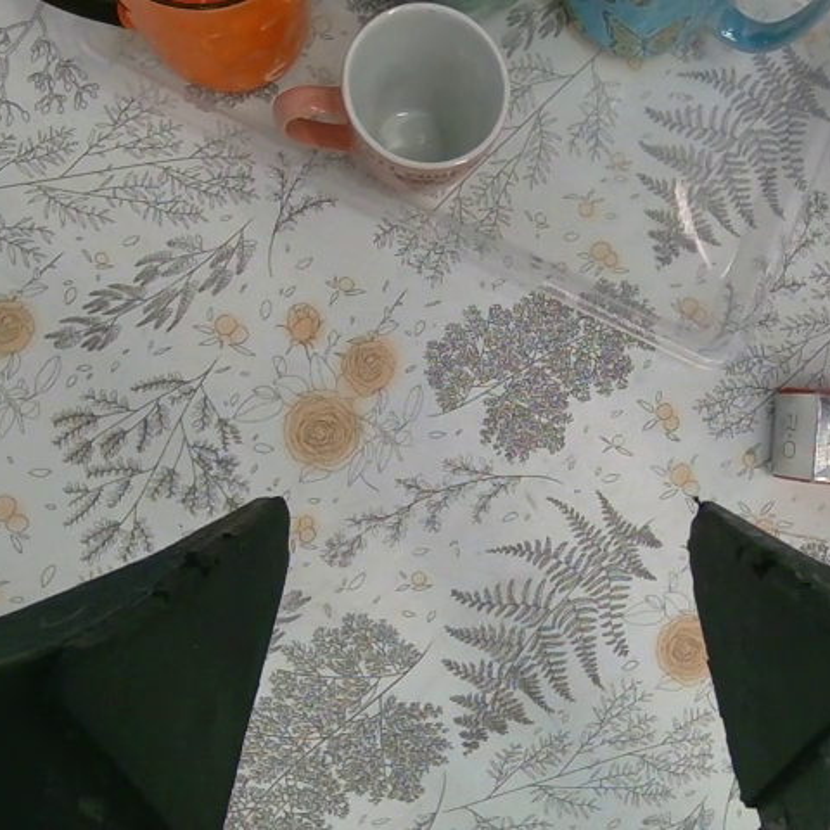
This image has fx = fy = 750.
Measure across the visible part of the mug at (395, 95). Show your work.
True span: about 6.7 cm
Edge pixels: (352, 42), (459, 173)
Apparent span = sqrt((459 - 352)^2 + (173 - 42)^2) = 169 px
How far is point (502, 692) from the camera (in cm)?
40.5
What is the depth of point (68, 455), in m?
0.366
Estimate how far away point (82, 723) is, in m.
0.077
